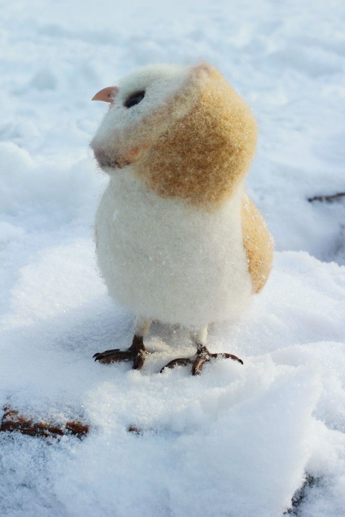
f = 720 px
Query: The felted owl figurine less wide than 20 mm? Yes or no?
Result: no
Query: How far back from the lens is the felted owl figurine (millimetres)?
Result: 279 mm
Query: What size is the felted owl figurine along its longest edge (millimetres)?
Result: 120 mm
